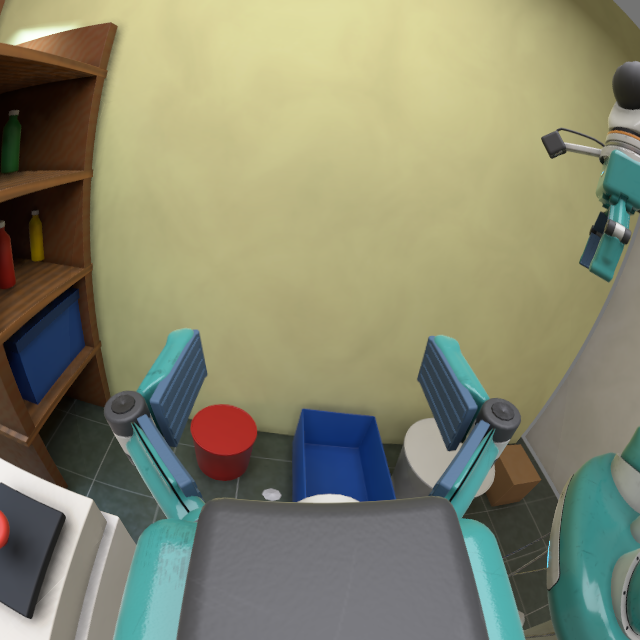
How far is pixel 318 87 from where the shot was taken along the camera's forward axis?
0.788m

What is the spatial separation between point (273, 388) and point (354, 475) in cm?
55.2

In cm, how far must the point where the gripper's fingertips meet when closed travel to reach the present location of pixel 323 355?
113.2

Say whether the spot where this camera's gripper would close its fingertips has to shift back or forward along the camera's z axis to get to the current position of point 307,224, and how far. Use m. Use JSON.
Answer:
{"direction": "forward", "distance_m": 0.870}

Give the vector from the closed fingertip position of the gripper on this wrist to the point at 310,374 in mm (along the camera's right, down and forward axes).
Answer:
(-37, 210, 1168)

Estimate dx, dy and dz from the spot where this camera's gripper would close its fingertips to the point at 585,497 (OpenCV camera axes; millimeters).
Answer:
(451, 285, 211)

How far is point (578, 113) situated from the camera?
78.9 cm

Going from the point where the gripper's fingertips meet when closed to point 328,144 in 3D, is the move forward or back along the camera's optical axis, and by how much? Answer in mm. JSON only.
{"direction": "forward", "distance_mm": 746}

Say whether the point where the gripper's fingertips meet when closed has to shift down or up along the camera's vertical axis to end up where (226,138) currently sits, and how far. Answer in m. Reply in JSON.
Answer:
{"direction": "up", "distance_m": 0.576}

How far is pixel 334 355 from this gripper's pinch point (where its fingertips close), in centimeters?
113.7

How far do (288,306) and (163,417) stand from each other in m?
1.058

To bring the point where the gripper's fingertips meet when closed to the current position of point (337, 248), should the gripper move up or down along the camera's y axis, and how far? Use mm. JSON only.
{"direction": "up", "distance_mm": 255}

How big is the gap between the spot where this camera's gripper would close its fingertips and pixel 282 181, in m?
0.921

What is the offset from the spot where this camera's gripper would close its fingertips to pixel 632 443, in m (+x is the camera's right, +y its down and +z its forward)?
(0.616, 0.227, 0.240)

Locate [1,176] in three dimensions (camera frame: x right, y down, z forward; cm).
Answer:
(-109.1, -49.1, 61.7)

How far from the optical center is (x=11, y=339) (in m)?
0.646

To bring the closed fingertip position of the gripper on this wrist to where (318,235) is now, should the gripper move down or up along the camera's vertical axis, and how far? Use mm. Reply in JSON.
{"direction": "up", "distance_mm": 293}

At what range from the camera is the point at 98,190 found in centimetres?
87.2

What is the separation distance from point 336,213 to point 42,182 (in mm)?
922

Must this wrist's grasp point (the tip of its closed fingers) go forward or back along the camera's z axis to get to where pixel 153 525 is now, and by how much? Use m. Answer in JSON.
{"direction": "back", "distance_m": 0.090}
